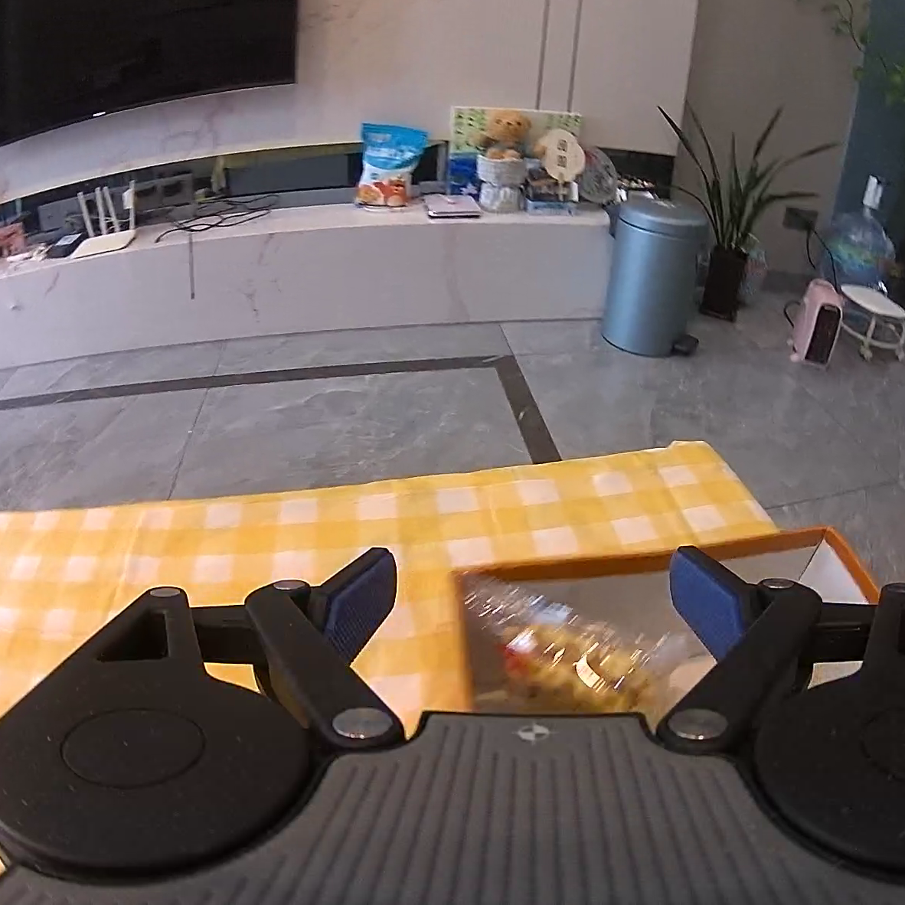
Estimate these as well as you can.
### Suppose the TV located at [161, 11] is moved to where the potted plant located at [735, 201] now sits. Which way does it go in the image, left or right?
Right

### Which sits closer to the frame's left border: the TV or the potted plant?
The TV

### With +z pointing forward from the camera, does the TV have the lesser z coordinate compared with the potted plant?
Yes

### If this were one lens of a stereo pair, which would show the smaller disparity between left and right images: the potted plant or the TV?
The potted plant

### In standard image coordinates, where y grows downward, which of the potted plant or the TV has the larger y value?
The potted plant

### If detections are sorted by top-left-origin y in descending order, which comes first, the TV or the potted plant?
The potted plant

